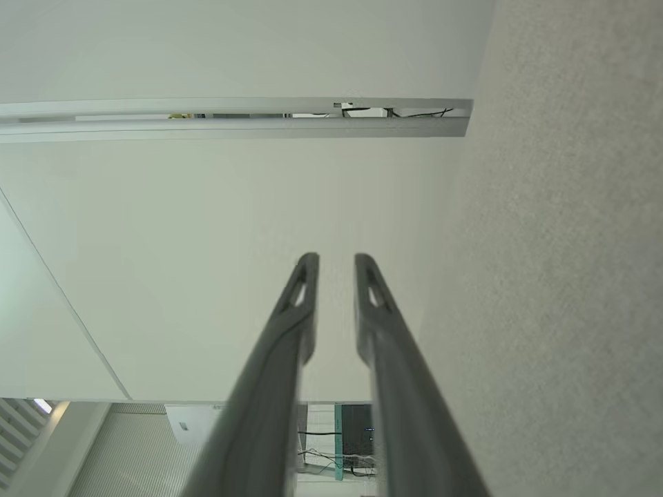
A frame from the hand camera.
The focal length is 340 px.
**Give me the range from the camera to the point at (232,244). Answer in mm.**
839 mm

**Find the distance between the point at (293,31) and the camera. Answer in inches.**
22.1 in

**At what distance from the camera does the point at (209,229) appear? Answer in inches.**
32.3 in

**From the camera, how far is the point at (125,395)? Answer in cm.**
129.5 cm

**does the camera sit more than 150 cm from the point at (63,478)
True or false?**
True

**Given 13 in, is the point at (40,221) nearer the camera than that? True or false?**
False

